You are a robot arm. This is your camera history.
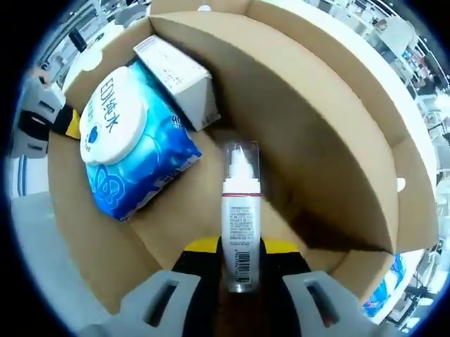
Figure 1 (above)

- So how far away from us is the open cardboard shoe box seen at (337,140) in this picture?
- 4.7 centimeters
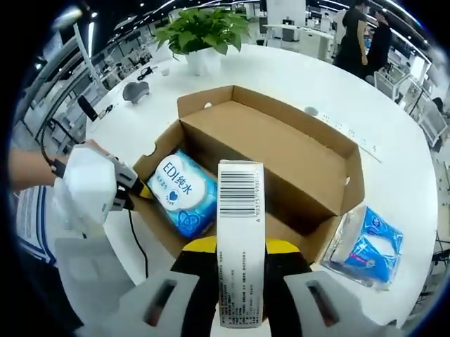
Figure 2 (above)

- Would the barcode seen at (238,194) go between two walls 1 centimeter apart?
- no
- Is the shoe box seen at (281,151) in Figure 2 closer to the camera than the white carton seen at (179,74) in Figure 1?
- no
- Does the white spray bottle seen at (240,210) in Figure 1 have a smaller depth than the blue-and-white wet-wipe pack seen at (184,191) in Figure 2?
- yes
